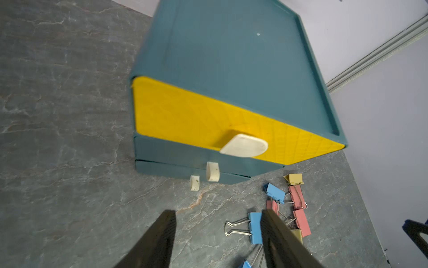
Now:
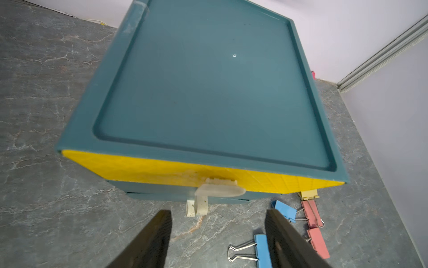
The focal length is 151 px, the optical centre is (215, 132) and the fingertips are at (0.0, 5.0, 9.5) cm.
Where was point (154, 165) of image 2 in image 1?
[201, 111]
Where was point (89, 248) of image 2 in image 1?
[90, 218]
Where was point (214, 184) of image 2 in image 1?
[246, 137]
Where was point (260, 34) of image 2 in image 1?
[275, 22]
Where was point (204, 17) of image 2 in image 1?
out of view
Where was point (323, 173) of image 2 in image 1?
[330, 135]
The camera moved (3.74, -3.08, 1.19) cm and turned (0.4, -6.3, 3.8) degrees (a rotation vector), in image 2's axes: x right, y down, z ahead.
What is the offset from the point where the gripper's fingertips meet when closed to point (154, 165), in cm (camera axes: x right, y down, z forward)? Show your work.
In image 1: (201, 111)
Lens distortion: small
Corrected for the turn = (201, 111) rotated by (-0.4, 6.3, -3.8) degrees = (216, 113)
Parallax in x = 216 - 154 = 62 px
Pixels from centre = 216 - 215 = 1 px
Depth = (focal length * move right - pixels from centre * move ahead) / parallax = (151 * 3.74 - 1 * 1.19) / 62 = (564.74 - 1.19) / 62 = 563.55 / 62 = 9.1 cm
Right of the camera = (x - centre x) * depth / focal length = (154 - 215) * 9.1 / 151 = -3.7 cm
Down from the camera = (y - centre y) * depth / focal length = (165 - 132) * 9.1 / 151 = 2.0 cm
From the fingertips = (right, down, depth) - fingertips = (-3.7, 2.0, 9.1) - (0.0, 5.0, 9.5) = (-3.7, -3.0, -0.4) cm
Would closing now pinch that exact spot? no
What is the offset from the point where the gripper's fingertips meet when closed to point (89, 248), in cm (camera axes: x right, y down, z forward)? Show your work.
In image 1: (90, 218)
Lens distortion: small
Corrected for the turn = (90, 218) rotated by (-0.4, 6.3, -3.8) degrees = (121, 220)
Parallax in x = 121 - 89 = 32 px
Pixels from centre = 121 - 215 = -94 px
Depth = (focal length * move right - pixels from centre * move ahead) / parallax = (151 * 3.74 - (-94) * 1.19) / 32 = (564.74 - (-111.86)) / 32 = 676.6 / 32 = 21.1 cm
Right of the camera: about -17.8 cm
Down from the camera: about 15.3 cm
From the fingertips = (right, down, depth) - fingertips = (-17.8, 15.3, 21.1) - (0.0, 5.0, 9.5) = (-17.8, 10.3, 11.6) cm
Would closing now pinch that exact spot? no
